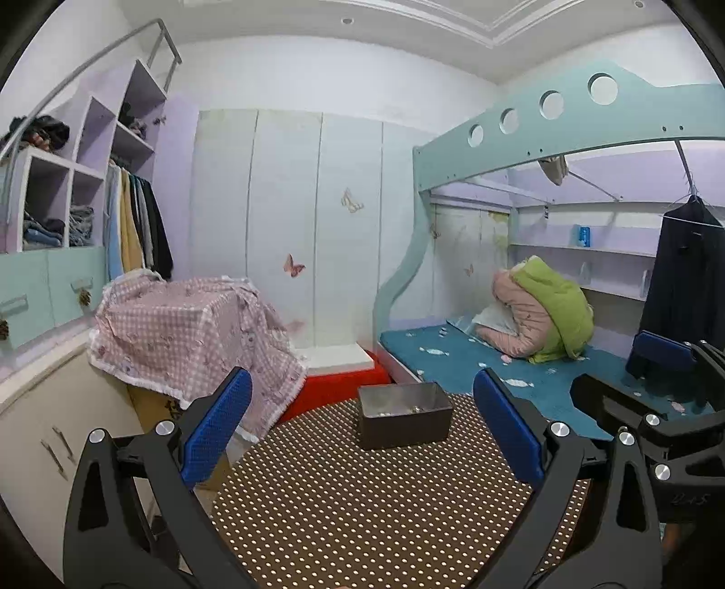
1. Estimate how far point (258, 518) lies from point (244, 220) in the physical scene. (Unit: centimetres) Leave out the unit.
148.4
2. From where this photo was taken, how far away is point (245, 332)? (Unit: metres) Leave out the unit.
1.137
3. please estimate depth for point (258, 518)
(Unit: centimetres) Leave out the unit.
23.2
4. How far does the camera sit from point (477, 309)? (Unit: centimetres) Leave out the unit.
198.5
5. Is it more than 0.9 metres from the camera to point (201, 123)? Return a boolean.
true
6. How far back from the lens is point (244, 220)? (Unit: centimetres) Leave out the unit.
143.8
